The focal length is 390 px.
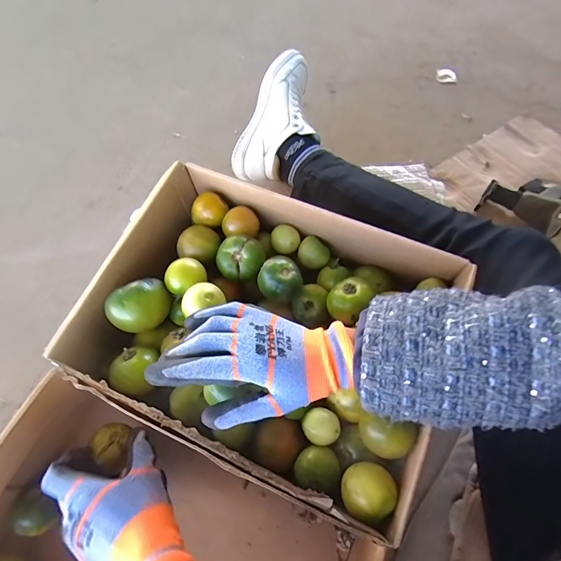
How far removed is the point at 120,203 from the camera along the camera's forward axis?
0.734 meters

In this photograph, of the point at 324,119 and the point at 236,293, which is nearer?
the point at 236,293

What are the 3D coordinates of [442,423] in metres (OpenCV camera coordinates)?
(0.131, 0.117, 0.314)

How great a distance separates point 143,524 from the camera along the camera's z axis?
301mm

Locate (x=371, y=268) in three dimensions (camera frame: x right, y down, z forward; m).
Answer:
(0.111, -0.014, 0.470)

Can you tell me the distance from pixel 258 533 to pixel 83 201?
2.125ft

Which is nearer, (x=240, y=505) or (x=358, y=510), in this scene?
(x=358, y=510)

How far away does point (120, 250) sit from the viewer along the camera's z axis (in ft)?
1.414

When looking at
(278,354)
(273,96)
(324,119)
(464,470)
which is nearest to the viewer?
(278,354)

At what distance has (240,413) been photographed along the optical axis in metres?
0.315

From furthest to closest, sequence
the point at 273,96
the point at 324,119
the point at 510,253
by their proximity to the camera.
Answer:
the point at 324,119 > the point at 273,96 > the point at 510,253

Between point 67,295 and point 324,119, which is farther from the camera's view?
point 324,119

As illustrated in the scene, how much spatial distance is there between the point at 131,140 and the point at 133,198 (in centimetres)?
18.3

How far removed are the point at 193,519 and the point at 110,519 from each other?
0.393ft

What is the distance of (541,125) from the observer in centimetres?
75.0

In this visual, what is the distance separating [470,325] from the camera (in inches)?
12.05

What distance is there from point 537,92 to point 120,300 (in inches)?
35.11

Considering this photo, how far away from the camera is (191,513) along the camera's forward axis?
40.7cm

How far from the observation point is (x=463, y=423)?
31.2 cm

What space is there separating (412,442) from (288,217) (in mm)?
271

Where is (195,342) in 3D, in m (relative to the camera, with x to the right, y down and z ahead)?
(-0.071, 0.052, 0.324)

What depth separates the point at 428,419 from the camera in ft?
1.031

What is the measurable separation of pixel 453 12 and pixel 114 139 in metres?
0.861
